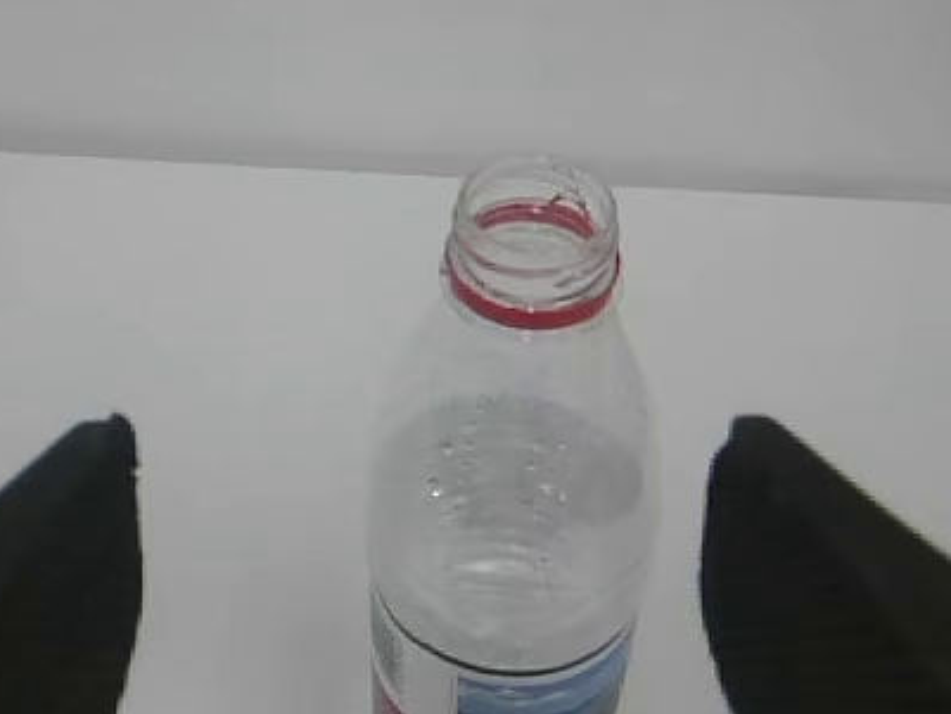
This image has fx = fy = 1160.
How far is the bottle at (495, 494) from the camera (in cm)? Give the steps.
Real span ≈ 5.8 cm
Edges: (368, 494), (650, 494)
Span in pixels = 650 - 368 = 282 px
Depth = focal length · real span / span in pixels = 1160 · 5.8 / 282 = 23.9 cm
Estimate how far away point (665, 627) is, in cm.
38.5
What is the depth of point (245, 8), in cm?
53.5
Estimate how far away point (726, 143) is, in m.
0.564
